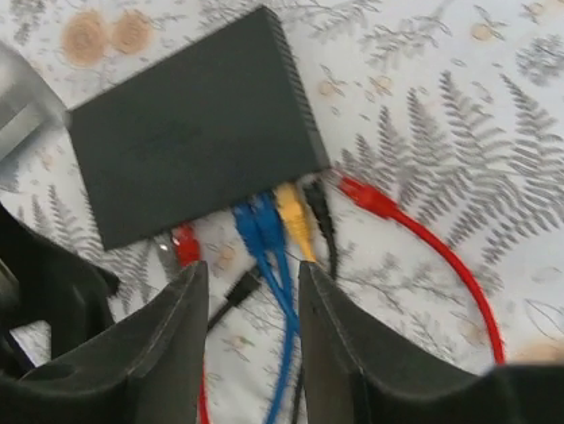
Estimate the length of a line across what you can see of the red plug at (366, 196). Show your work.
Actual span ~ 3.5 cm
Opposite edges: (340, 183), (395, 211)
Span in pixels = sqrt((395 - 340)**2 + (211 - 183)**2) = 62 px
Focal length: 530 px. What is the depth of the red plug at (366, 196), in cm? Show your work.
Depth = focal length * actual span / span in pixels = 530 * 3.5 / 62 = 29.9 cm
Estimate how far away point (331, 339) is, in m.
0.09
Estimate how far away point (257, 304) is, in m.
0.34
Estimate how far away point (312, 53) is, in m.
0.32
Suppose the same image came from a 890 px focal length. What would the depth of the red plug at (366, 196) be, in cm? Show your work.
Depth = focal length * actual span / span in pixels = 890 * 3.5 / 62 = 50.2 cm
